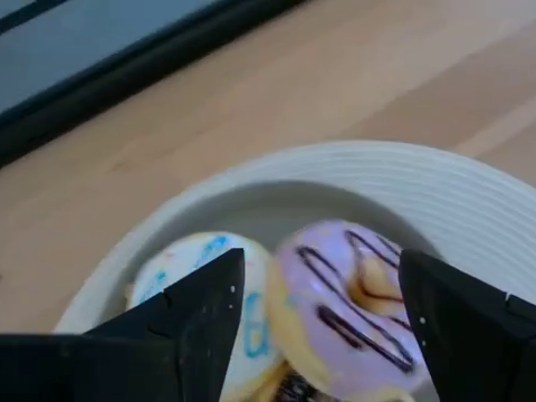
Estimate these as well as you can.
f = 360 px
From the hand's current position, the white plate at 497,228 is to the right.
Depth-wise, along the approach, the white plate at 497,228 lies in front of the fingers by 9.0 centimeters.
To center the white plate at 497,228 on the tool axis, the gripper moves 10.6 centimeters right and 2.6 centimeters down.
